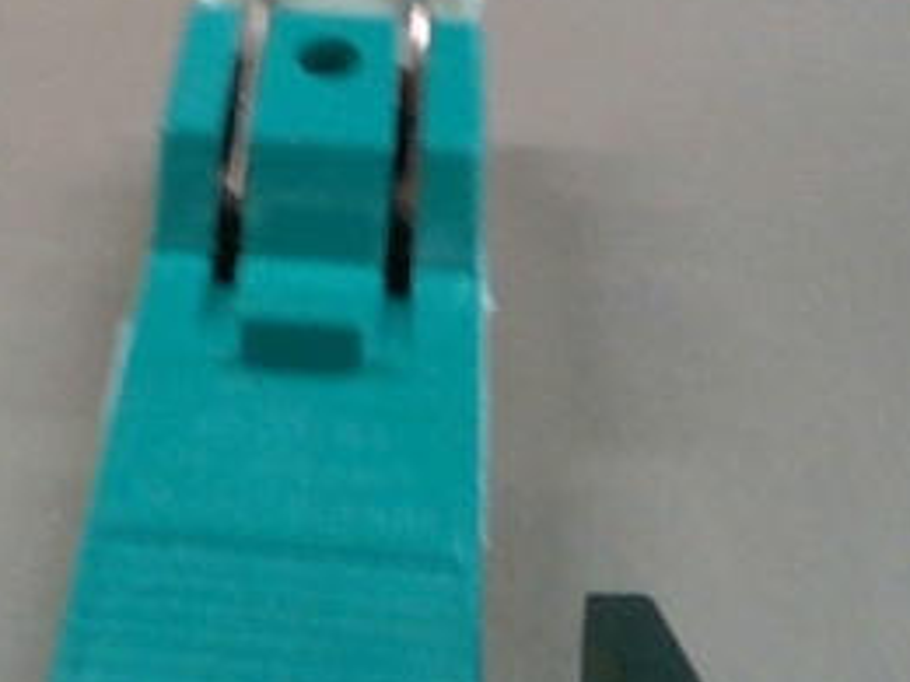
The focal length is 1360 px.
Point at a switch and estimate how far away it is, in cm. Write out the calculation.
Position in the image: (281, 529)
Edges: (110, 396), (484, 403)
Span in pixels = sqrt((484 - 110)^2 + (403 - 396)^2) = 374 px
Real span: about 4.4 cm
Depth = focal length * real span / span in pixels = 1360 * 4.4 / 374 = 16.0 cm
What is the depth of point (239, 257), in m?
0.178
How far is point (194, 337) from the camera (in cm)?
16.6
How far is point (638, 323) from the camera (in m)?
0.209
